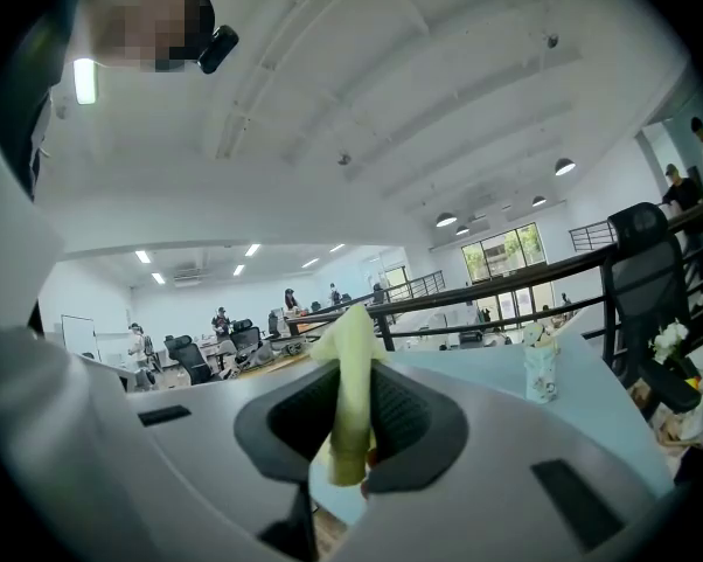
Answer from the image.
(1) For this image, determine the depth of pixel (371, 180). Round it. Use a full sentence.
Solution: The z-distance from the camera to pixel (371, 180) is 402 cm.
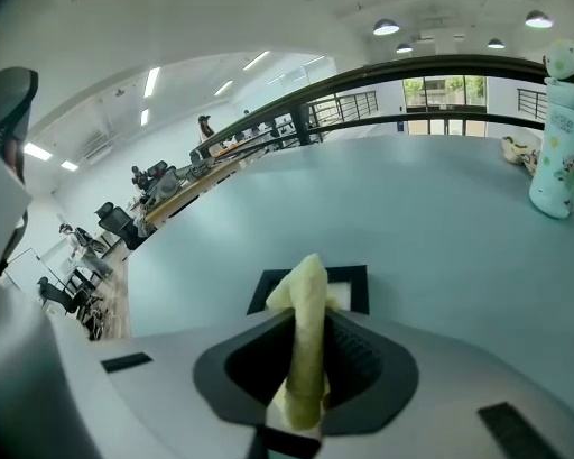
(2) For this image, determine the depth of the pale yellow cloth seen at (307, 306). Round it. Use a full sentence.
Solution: The z-distance from the camera to the pale yellow cloth seen at (307, 306) is 8 cm.
